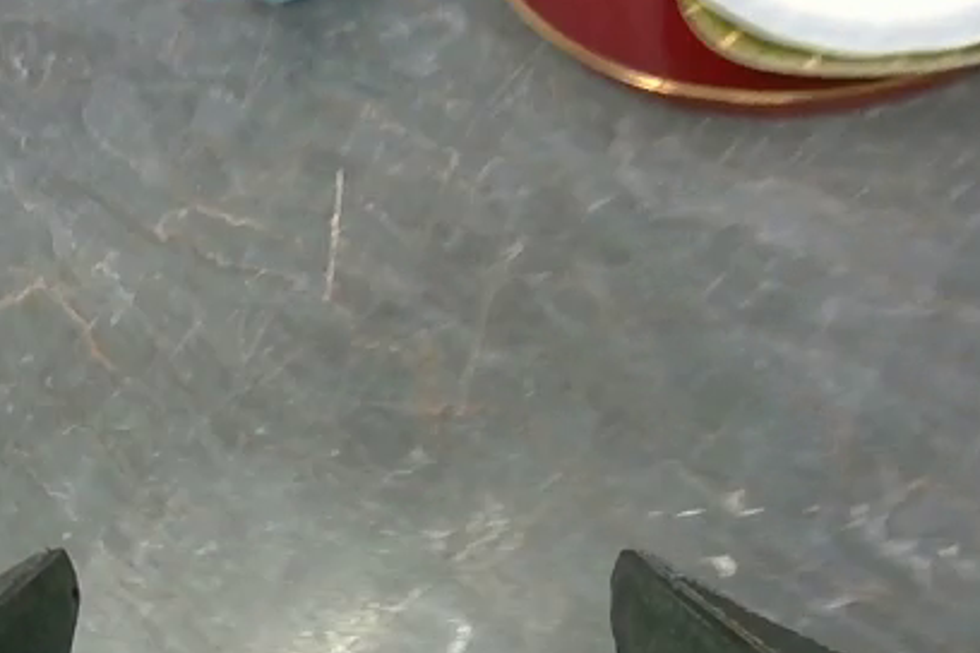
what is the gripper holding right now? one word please nothing
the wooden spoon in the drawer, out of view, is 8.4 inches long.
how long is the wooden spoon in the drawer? the wooden spoon is 8.4 inches long.
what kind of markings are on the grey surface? pale streaks and rusty-brown veins
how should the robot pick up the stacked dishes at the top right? grip them gently and keep them level so the pieces on top don't slide off.
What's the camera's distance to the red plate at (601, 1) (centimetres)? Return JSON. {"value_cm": 43.3}
